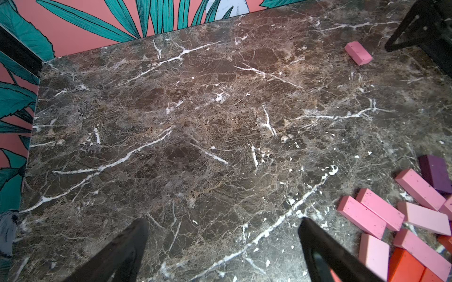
The gap from the gripper tips to the crosswise light pink block at (368, 198) is around 30 centimeters.
